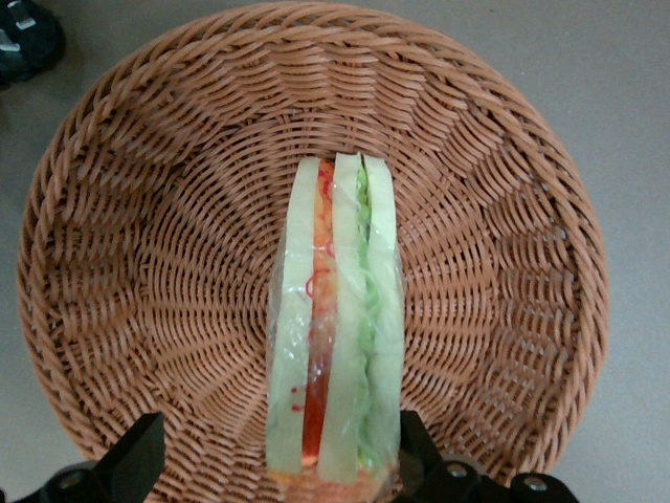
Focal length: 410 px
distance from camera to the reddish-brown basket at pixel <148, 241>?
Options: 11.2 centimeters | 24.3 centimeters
24.3 centimeters
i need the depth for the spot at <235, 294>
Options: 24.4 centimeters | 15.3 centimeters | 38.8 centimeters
24.4 centimeters
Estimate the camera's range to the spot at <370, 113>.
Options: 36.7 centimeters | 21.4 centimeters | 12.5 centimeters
21.4 centimeters
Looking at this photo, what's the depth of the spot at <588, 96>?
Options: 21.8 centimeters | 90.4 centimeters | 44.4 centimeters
21.8 centimeters
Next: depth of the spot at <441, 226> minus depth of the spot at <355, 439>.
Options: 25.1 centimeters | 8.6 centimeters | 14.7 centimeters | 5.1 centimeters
8.6 centimeters
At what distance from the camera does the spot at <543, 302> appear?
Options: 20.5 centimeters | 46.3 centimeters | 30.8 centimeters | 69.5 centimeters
20.5 centimeters
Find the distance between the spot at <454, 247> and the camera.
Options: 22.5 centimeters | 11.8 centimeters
22.5 centimeters
